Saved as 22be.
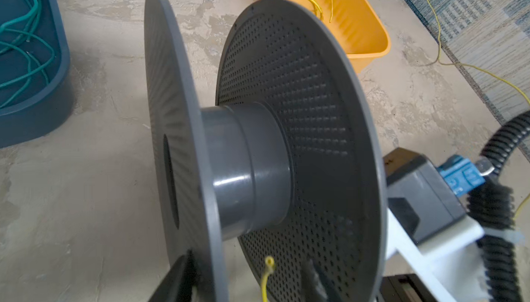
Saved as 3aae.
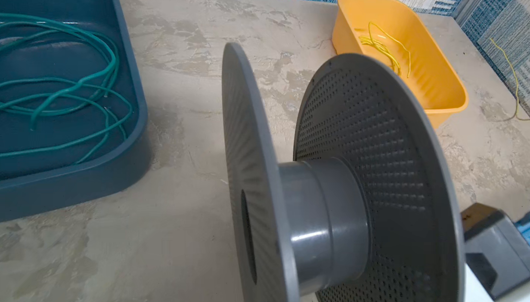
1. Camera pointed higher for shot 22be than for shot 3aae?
no
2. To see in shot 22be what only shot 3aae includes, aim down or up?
up
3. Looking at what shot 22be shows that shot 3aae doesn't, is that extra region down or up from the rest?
down
